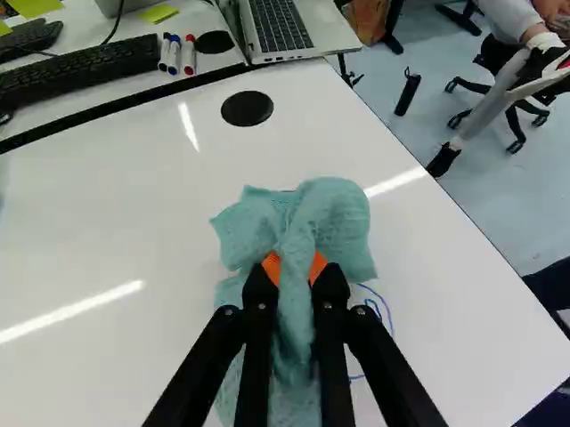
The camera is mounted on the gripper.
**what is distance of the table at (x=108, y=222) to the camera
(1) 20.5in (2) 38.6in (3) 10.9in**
(3)

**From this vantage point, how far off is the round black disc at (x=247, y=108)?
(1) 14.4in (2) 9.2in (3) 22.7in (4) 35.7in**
(1)

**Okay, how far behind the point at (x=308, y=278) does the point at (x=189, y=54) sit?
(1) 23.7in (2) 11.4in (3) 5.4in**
(2)

